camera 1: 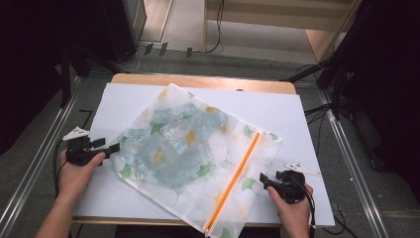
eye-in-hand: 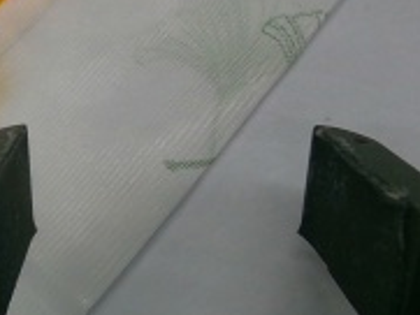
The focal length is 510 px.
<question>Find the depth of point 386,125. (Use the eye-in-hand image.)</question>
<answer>5.1 inches</answer>
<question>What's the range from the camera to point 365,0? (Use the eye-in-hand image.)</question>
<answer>5.7 inches</answer>
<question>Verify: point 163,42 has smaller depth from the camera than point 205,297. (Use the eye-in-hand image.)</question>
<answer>No</answer>
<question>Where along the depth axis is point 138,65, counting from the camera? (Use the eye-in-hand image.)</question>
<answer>5.7 inches</answer>
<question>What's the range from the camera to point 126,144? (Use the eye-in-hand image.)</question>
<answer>5.3 inches</answer>
